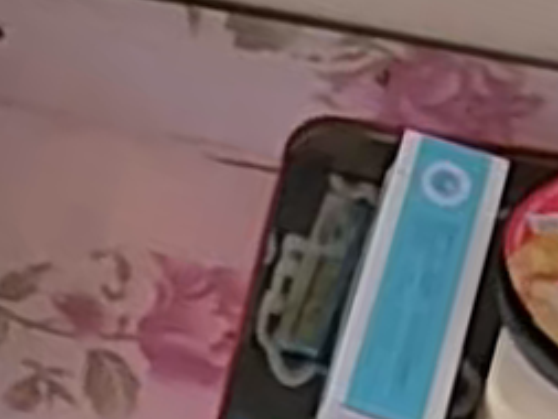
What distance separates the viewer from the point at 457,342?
0.614 metres

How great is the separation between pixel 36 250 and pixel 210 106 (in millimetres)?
100

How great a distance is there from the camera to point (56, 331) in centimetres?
69.0

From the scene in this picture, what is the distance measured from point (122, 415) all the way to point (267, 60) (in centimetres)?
17.2

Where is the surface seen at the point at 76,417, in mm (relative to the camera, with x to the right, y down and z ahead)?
(-83, 85, 671)

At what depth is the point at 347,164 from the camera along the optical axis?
717 millimetres

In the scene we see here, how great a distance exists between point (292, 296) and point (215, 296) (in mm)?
34

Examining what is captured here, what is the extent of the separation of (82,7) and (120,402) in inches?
7.14

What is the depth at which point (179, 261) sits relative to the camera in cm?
70.8

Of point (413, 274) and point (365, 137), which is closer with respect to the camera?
point (413, 274)

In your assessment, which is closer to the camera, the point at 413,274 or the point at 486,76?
the point at 413,274

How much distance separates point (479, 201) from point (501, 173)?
0.016m

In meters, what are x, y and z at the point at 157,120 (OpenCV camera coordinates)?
(-0.054, -0.040, 0.726)

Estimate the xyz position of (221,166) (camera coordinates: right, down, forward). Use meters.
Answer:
(-0.025, -0.019, 0.721)

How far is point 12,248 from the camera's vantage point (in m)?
0.707

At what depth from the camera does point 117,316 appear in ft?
2.275

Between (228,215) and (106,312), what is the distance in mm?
69

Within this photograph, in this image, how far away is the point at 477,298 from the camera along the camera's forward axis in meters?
0.625

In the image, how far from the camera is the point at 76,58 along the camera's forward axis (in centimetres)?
72.9

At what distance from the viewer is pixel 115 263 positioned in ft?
2.318
